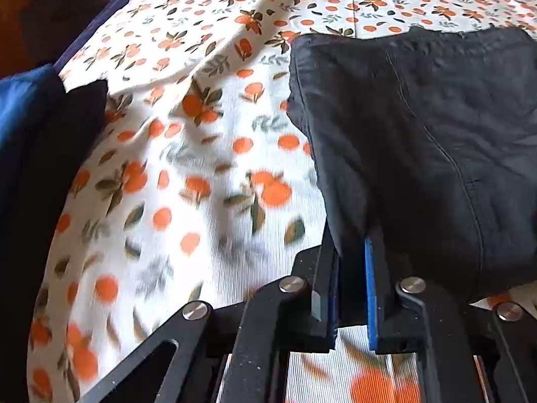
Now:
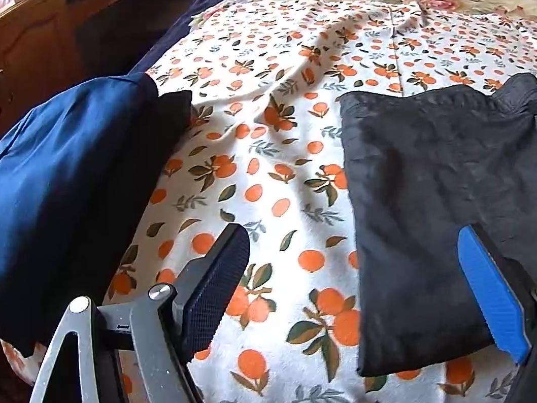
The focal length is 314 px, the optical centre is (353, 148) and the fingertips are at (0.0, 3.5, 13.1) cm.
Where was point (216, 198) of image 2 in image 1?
[121, 225]
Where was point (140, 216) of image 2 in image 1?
[47, 250]
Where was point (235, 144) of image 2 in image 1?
[148, 147]
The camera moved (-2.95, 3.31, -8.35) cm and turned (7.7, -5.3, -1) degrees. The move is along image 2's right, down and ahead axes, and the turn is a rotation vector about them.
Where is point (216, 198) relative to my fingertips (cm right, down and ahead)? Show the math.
In image 1: (121, 225)
Lens distortion: too large to triangulate
Depth ≈ 27.4 cm
Right of the camera ≈ -12.9 cm
Down from the camera ≈ 4.7 cm
From the fingertips = (right, down, depth) - fingertips = (-12.9, 4.7, 27.4) - (0.0, 3.5, 13.1) = (-12.9, 1.2, 14.3) cm
If I closed now, would that point be between the fingertips? no
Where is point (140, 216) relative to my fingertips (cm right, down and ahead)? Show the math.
In image 1: (47, 250)
Lens distortion: too large to triangulate
Depth ≈ 24.0 cm
Right of the camera ≈ -20.0 cm
Down from the camera ≈ 6.4 cm
From the fingertips = (right, down, depth) - fingertips = (-20.0, 6.4, 24.0) - (0.0, 3.5, 13.1) = (-20.0, 2.9, 10.9) cm
If I closed now, would that point be between the fingertips? no
